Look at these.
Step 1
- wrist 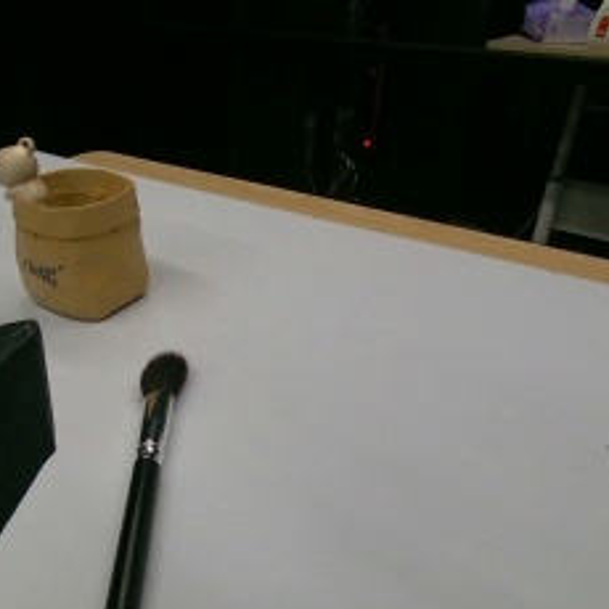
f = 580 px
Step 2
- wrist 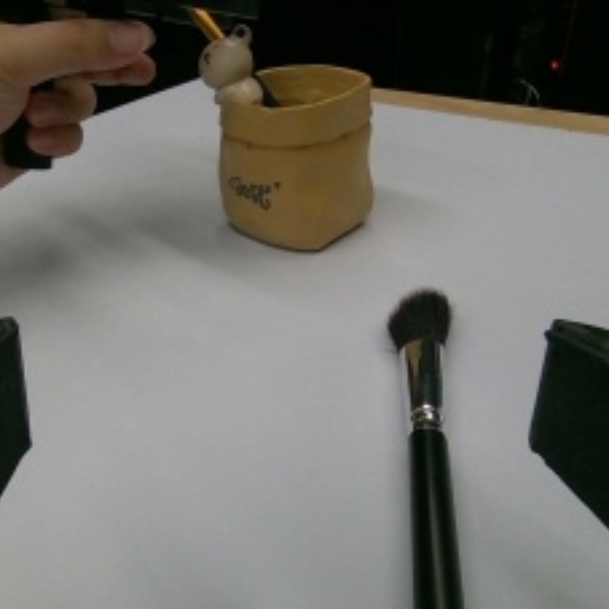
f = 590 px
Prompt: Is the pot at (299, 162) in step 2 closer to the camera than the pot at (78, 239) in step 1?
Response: Yes.

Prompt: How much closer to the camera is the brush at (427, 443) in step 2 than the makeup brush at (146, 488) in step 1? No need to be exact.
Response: 55 millimeters.

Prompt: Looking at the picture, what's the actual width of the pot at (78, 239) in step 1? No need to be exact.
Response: 76 millimeters.

